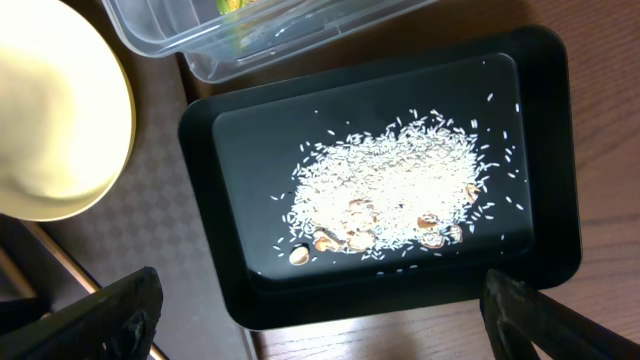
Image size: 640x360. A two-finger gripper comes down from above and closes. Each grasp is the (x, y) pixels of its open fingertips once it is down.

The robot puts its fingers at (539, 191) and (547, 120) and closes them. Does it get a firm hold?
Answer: No

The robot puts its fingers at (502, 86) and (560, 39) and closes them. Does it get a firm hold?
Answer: Yes

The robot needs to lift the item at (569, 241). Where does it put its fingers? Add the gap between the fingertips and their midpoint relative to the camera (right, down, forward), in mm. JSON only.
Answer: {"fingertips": [[342, 45], [364, 98]], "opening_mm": 42, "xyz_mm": [28, -81, 246]}

